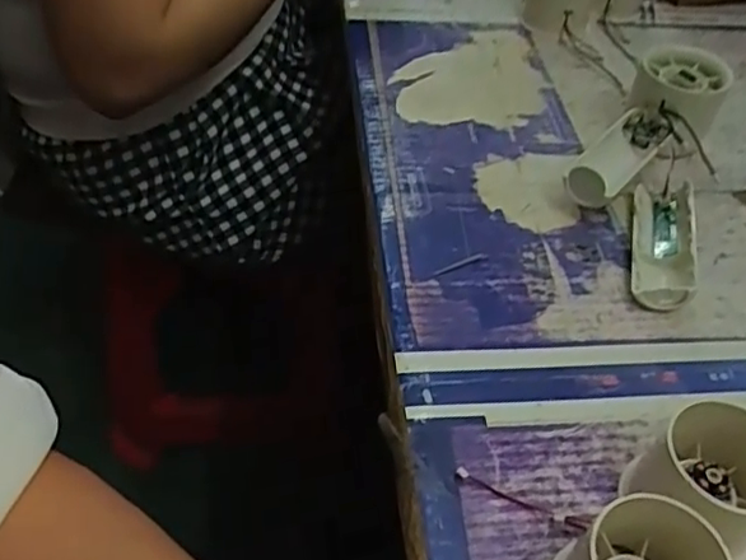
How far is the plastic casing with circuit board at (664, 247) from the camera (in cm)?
42.2
